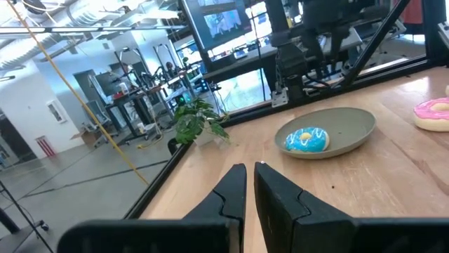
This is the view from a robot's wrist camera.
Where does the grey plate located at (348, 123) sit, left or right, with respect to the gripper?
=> right
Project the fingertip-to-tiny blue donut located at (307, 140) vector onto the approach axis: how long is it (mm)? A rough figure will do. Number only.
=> 305
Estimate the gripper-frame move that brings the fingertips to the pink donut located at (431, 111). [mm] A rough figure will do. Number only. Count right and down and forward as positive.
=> +331, +45, +268
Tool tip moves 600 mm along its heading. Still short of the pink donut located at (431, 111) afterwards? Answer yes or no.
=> No
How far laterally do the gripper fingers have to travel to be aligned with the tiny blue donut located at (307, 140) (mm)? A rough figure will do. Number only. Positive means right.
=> +144
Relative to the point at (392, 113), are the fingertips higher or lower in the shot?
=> Lower
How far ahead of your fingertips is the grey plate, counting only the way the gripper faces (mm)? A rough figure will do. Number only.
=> 349
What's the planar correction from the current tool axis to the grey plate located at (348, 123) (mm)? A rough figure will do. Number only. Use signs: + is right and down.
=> +242, +94
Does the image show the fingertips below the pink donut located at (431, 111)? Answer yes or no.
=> Yes
